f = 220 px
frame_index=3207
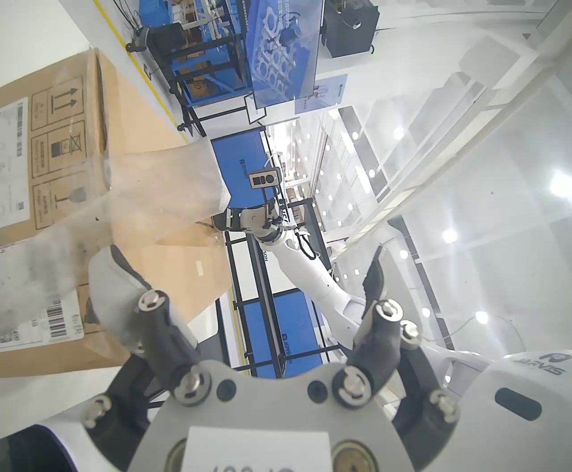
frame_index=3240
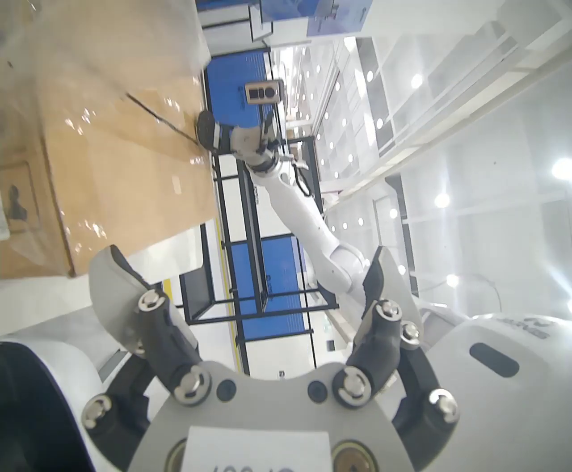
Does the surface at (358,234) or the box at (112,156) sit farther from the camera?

The surface at (358,234).

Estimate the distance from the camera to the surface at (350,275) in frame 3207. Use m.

Around 5.82 metres.

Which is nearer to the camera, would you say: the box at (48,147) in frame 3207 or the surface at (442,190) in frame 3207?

The box at (48,147) in frame 3207 is nearer.

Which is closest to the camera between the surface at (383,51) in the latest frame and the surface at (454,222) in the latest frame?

It's the surface at (383,51) in the latest frame.

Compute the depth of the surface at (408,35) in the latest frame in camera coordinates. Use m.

The surface at (408,35) in the latest frame sits about 3.51 metres away.

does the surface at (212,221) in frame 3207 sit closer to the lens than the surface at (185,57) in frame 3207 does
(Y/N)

Y

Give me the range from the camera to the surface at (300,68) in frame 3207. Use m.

About 2.47 metres from the camera.

